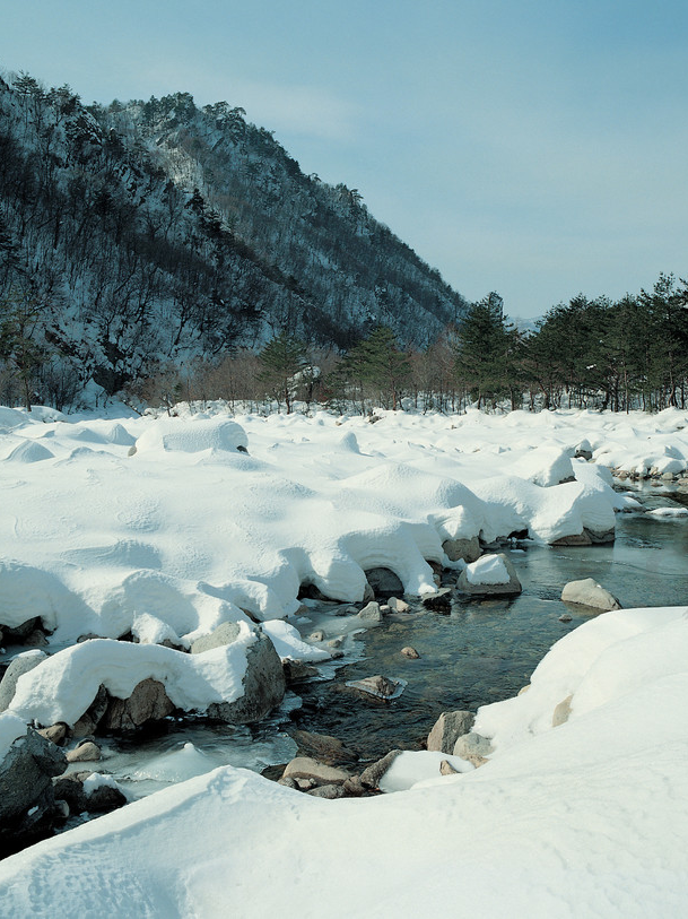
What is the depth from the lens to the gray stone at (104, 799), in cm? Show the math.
Edges: (81, 801), (126, 798)
Physical span across the line of sight ≈ 36.9 cm
Apparent span = sqrt((126 - 81)^2 + (801 - 798)^2) = 45 px
Focal length ≈ 640 px
Depth = focal length * physical span / apparent span = 640 * 36.9 / 45 = 524.8 cm
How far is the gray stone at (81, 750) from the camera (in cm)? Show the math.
Edges: (65, 753), (101, 751)
Physical span across the line of sight ≈ 32.7 cm
Apparent span = sqrt((101 - 65)^2 + (753 - 751)^2) = 36 px
Depth = focal length * physical span / apparent span = 640 * 32.7 / 36 = 581.3 cm
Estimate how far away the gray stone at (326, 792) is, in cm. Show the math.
Edges: (305, 791), (346, 791)
Physical span across the line of sight ≈ 32.9 cm
Apparent span = 346 - 305 = 41 px
Depth = focal length * physical span / apparent span = 640 * 32.9 / 41 = 513.6 cm
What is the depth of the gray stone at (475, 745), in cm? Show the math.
Edges: (453, 748), (493, 747)
Physical span across the line of sight ≈ 34.2 cm
Apparent span = sqrt((493 - 453)^2 + (748 - 747)^2) = 40 px
Depth = focal length * physical span / apparent span = 640 * 34.2 / 40 = 547.2 cm
